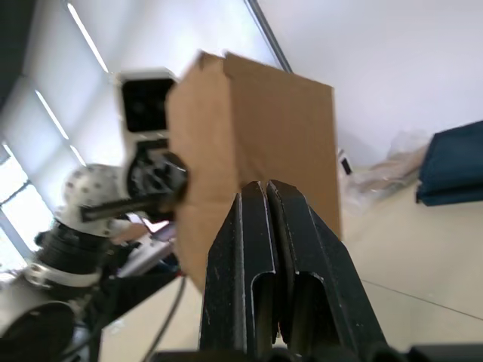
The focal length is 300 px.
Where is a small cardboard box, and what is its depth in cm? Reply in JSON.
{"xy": [249, 121], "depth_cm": 11.4}
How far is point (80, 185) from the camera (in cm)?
26.6
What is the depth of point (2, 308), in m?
0.248
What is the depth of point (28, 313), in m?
0.251
